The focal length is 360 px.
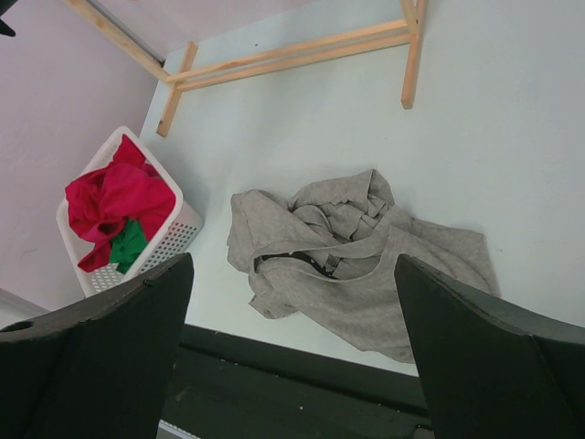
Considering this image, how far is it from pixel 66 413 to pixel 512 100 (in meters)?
0.57

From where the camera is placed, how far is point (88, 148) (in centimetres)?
89.1

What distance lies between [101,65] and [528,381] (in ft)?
3.57

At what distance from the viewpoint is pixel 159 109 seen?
3.059 feet

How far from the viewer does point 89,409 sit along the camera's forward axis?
77mm

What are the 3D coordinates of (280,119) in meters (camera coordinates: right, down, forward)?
(-0.032, -0.199, 0.694)

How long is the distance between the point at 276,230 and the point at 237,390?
0.26 meters

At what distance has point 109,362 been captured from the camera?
0.09 meters

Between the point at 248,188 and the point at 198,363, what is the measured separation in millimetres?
319

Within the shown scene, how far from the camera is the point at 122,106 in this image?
3.146 ft

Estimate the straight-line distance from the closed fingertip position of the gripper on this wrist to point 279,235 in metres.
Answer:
0.35

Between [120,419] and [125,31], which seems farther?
[125,31]

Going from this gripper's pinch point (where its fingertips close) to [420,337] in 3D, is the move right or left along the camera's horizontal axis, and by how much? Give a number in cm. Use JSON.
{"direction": "right", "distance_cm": 4.4}

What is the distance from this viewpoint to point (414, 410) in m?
0.42

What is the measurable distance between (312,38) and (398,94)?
0.857 feet

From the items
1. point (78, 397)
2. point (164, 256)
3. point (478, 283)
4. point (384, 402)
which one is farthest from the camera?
point (164, 256)

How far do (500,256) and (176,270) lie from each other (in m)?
0.41

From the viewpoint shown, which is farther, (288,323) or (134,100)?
(134,100)

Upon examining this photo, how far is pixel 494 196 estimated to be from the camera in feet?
1.49

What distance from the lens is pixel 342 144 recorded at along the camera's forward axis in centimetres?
59.9

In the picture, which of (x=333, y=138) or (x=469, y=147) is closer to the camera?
(x=469, y=147)

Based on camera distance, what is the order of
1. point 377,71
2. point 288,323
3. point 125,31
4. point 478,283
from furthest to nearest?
1. point 125,31
2. point 377,71
3. point 288,323
4. point 478,283

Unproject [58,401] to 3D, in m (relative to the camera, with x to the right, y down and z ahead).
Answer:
(-0.046, 0.035, 0.068)

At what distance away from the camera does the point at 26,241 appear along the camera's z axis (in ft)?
2.59

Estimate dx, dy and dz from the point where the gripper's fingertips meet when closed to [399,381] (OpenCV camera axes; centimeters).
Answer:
(12.9, 18.2, 29.1)

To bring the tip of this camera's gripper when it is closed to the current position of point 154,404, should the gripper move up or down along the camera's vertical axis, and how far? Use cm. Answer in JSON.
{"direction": "down", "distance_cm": 4.1}

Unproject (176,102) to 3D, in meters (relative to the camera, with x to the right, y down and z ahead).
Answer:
(-0.302, -0.299, 0.895)
